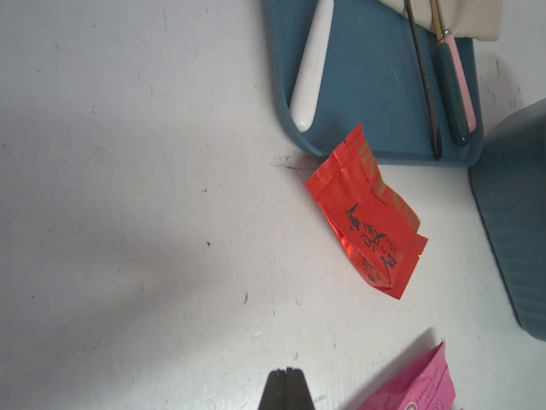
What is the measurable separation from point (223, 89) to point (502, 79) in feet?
1.254

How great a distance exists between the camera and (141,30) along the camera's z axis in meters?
0.137

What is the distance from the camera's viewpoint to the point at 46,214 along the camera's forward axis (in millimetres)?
107

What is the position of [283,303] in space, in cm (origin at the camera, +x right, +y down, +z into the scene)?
(0.6, 5.7, 15.8)

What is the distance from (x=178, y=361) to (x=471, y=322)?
0.276 metres

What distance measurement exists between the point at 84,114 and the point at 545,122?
33.6cm

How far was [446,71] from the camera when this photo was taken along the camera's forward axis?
0.853 feet

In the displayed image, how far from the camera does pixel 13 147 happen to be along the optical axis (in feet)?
0.345

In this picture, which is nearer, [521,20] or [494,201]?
[494,201]

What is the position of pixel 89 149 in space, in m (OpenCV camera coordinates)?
(-0.084, -0.023, 0.118)

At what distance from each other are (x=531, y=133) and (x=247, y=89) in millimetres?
251

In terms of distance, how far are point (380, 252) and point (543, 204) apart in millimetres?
169

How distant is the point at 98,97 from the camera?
12.3 cm

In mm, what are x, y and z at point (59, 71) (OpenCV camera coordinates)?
(-96, -55, 117)

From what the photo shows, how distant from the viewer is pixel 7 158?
0.104m

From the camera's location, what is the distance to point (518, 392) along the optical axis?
292 mm

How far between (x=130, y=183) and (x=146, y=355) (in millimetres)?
77

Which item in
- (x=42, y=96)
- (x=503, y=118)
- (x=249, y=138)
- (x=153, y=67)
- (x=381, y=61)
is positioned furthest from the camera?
(x=503, y=118)

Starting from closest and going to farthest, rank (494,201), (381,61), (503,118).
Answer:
(381,61)
(494,201)
(503,118)

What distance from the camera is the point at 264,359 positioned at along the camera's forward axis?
0.147 m

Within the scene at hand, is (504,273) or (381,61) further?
(504,273)

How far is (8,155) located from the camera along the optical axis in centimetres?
10.4

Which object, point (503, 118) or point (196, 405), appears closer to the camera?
point (196, 405)
